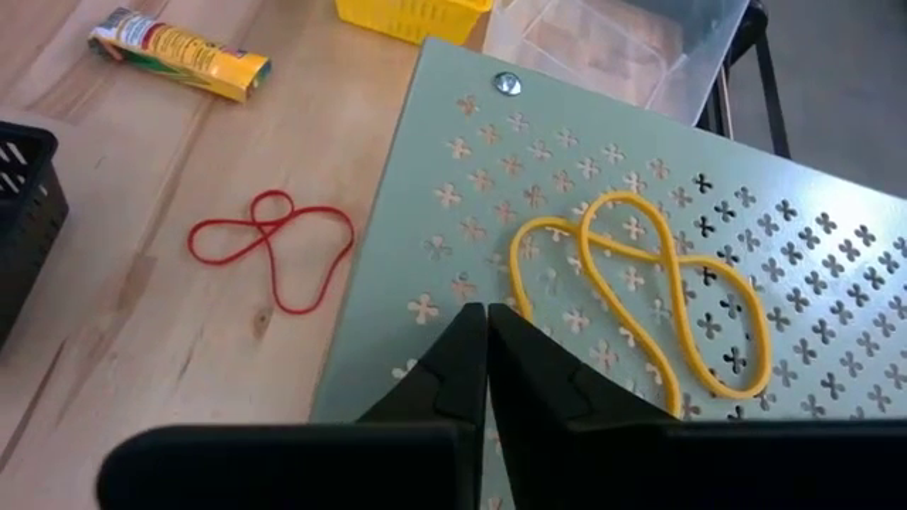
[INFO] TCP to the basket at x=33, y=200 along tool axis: 0.096 meters.
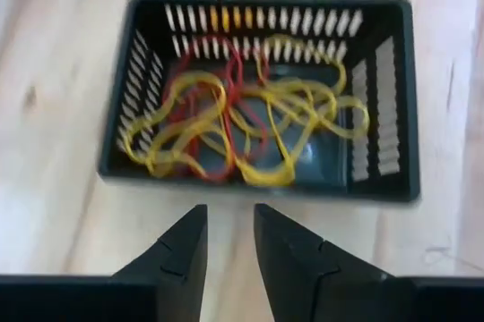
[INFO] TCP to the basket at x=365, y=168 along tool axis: 0.061 meters.
